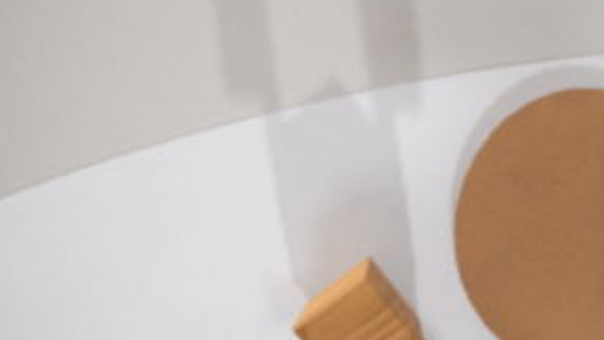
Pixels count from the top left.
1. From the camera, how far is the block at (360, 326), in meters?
0.122 meters
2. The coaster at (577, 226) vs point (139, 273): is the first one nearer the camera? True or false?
true
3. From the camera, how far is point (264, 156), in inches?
6.1 inches
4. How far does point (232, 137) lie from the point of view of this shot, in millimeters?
158 millimeters
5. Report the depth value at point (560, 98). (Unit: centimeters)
13.3 centimeters
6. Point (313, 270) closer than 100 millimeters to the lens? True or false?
false
